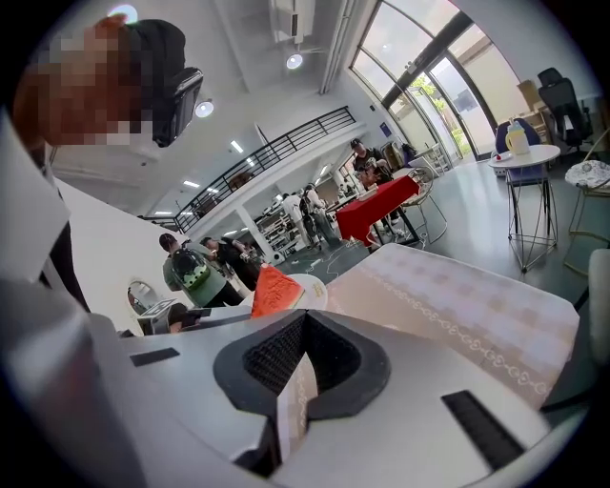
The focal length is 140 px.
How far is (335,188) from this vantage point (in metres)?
8.211

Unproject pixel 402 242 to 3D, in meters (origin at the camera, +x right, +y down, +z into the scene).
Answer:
(1.175, 0.049, 1.562)

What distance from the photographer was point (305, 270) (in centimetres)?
284.2

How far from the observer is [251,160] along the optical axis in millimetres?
4494

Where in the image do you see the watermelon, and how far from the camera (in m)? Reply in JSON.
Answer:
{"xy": [272, 289], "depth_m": 0.166}

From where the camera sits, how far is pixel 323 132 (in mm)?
4285

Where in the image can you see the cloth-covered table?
[457,306]

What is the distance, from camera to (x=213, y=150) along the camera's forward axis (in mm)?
4483

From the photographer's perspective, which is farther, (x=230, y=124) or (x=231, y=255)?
(x=230, y=124)

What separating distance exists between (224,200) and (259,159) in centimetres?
185.3

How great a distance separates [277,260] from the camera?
4571 millimetres

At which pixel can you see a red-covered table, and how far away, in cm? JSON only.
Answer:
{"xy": [381, 205], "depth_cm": 120.4}

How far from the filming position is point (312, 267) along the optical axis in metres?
2.780

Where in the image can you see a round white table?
[519,157]

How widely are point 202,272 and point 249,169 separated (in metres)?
4.324

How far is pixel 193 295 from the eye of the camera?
4.227 ft

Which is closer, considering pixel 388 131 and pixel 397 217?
pixel 397 217

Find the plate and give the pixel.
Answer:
(310, 287)

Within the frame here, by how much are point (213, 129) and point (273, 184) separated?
3.347m

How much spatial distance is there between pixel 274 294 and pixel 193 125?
270.83 inches

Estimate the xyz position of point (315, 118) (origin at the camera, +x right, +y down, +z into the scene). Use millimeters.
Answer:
(334, -4146, 4117)

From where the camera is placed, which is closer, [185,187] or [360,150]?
[360,150]
